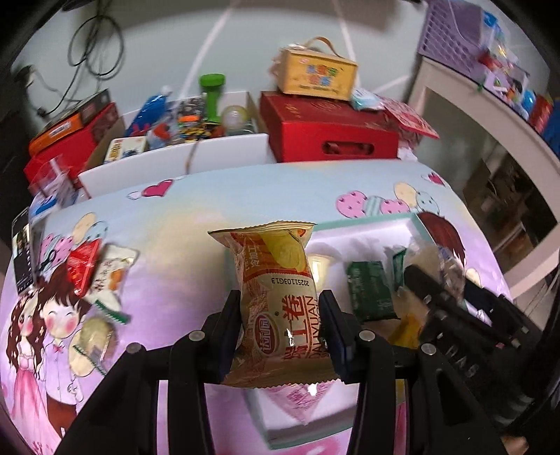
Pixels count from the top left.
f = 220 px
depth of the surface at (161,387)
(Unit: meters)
0.163 meters

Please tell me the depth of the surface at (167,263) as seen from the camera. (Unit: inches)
9.7 inches

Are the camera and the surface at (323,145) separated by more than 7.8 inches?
Yep

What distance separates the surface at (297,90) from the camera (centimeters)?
47.8 centimeters

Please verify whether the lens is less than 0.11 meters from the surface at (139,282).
Nope

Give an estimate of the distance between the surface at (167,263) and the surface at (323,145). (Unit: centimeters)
39.4 centimeters

